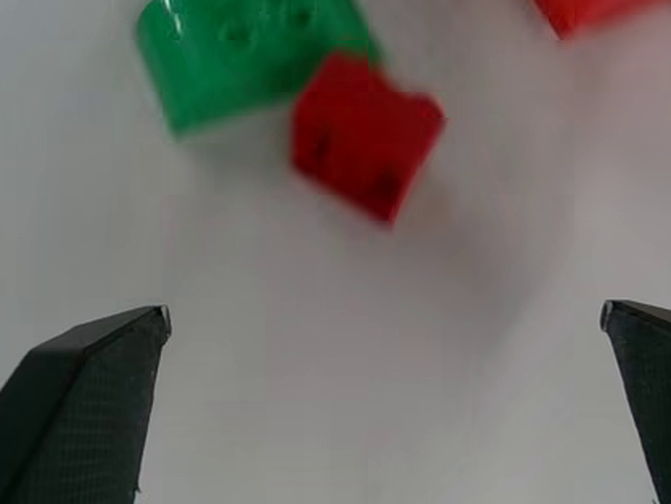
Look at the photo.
nearer the camera, point (131, 47) or the red block at (364, 136) ... The red block at (364, 136)
sensor-to-point (591, 116) distance ... 7 inches
point (164, 52) depth from viewpoint ... 7 inches
point (517, 218) camera range ... 7 inches
point (259, 5) camera range ... 7 inches
viewer distance to point (498, 280) ... 6 inches
camera range to point (311, 58) ... 7 inches
